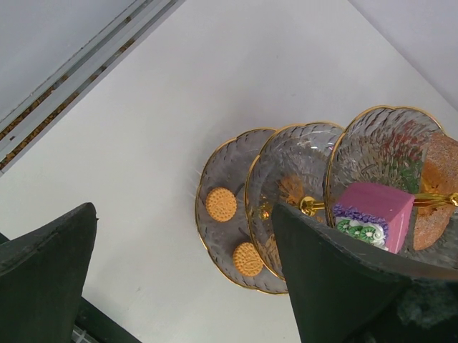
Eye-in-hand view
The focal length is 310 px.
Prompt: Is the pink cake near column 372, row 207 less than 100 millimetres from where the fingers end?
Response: No

